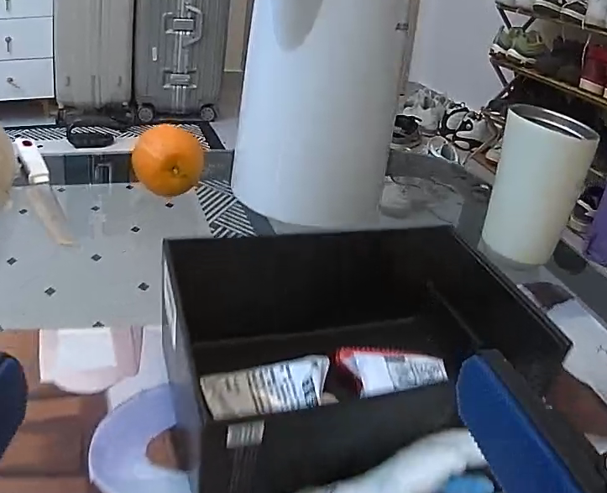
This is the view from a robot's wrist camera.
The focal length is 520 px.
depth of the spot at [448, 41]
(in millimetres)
2352 mm
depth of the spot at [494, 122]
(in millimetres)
1878 mm
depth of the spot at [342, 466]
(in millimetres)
205 mm
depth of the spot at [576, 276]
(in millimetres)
435 mm
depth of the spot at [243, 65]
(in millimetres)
2407 mm
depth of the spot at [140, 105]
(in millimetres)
1831 mm
